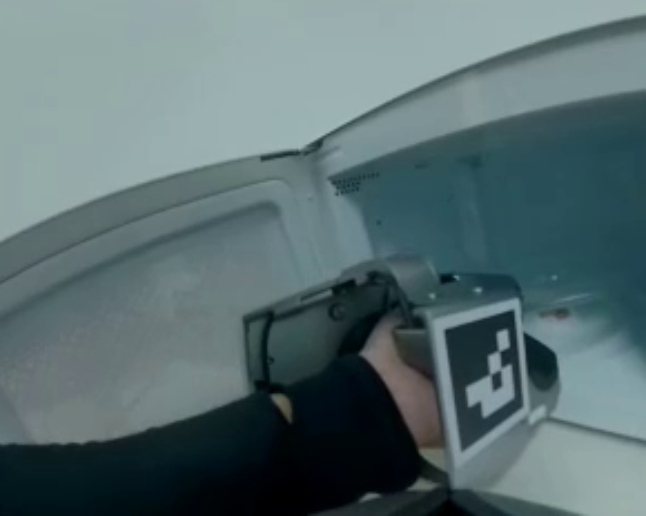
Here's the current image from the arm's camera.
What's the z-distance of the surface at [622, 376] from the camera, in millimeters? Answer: around 155 mm
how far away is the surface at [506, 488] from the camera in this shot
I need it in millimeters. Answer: around 163 mm
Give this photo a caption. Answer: A person in a dark sleeve holds a grey device with a square marker in front of an open microwave.
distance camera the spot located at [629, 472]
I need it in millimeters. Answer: around 121 mm
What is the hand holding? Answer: A grey device with a square black-and-white marker
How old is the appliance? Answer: Can't tell from the photo
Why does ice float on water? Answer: Ice is less dense than liquid water because water expands as it freezes.
